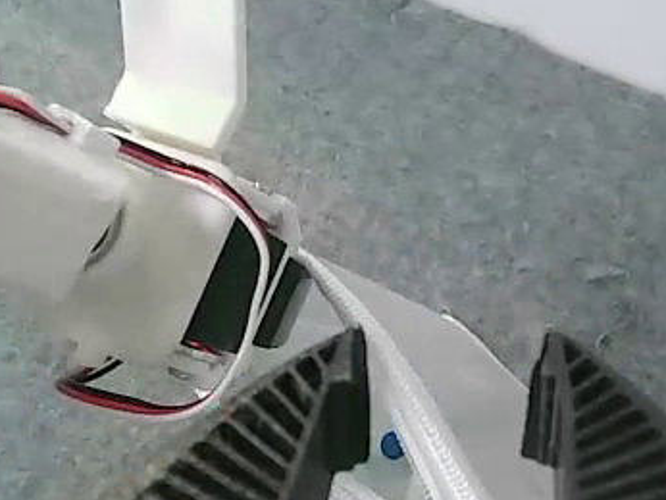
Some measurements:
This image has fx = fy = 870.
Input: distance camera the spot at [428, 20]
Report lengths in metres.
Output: ~0.561 metres.
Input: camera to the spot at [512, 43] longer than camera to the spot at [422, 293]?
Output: Yes.
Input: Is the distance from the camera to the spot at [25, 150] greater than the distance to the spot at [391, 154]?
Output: No.
